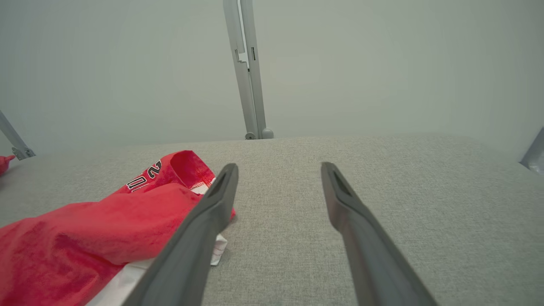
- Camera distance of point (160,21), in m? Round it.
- Looks like 0.57 m.
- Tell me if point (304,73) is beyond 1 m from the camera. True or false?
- False.
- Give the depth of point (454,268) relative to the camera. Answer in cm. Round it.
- 18 cm from the camera.
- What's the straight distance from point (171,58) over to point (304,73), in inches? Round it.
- The distance is about 16 in.
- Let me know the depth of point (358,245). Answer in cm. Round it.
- About 7 cm from the camera.
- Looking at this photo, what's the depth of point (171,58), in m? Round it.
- Roughly 0.62 m.
